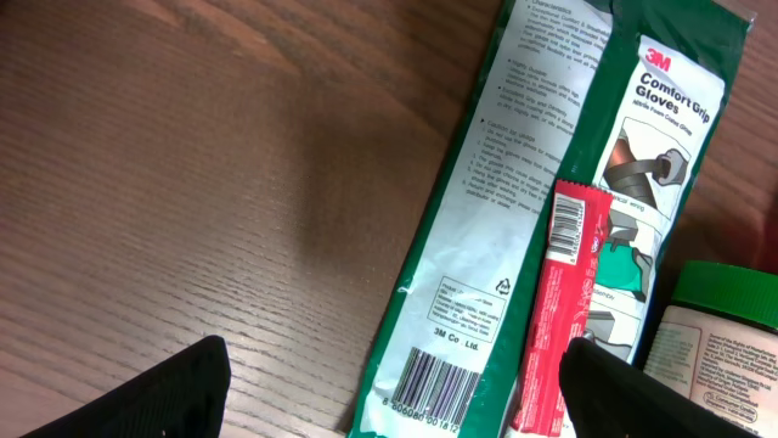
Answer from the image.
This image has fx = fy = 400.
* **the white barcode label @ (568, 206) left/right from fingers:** 0.087 m right
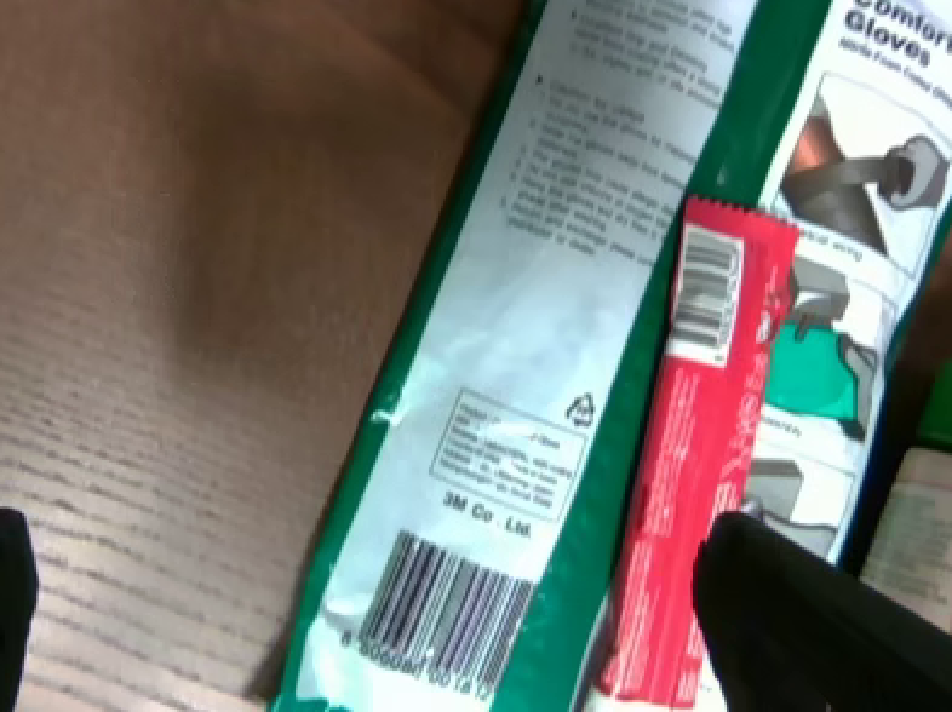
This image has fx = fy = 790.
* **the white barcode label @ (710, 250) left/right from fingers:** 0.087 m right
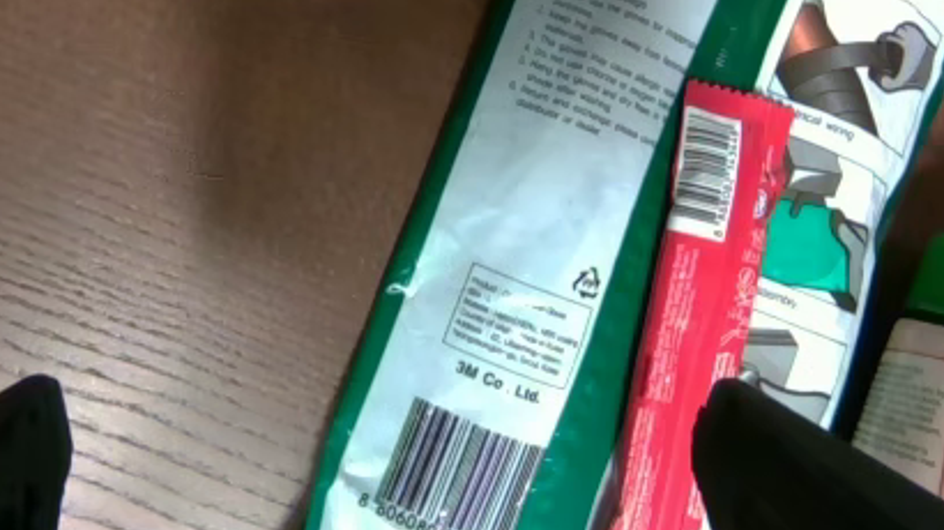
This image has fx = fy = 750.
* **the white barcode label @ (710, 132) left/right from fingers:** 0.087 m right
